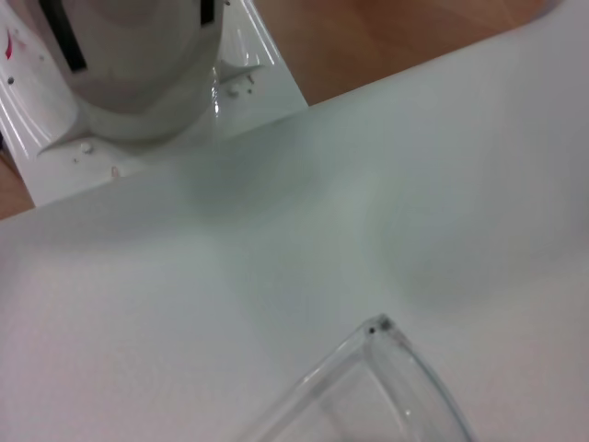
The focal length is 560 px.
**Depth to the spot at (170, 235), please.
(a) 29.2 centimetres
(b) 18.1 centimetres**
(a)

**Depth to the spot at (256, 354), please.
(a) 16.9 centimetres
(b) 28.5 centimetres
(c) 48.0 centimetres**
(b)

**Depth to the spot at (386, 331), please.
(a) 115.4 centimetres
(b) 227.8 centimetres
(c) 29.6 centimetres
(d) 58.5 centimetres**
(c)

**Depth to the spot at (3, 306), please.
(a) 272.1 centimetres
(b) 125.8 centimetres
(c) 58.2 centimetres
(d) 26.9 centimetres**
(d)

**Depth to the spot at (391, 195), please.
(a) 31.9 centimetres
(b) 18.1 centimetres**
(a)

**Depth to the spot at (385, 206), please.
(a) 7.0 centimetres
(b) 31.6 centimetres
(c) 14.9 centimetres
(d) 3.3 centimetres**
(b)

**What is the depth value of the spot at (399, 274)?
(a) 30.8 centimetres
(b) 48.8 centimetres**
(a)

